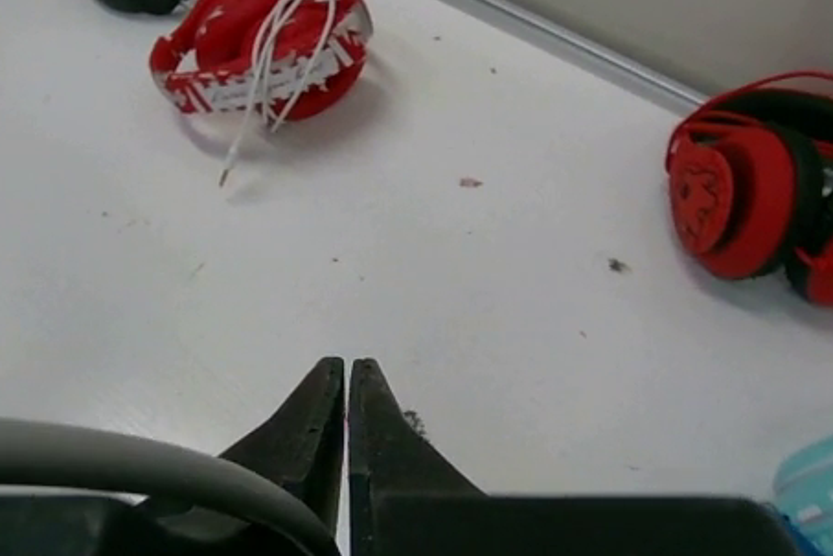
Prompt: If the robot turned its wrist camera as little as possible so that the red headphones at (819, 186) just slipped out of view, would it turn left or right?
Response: Left

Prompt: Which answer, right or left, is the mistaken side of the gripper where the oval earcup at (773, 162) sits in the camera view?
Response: Left

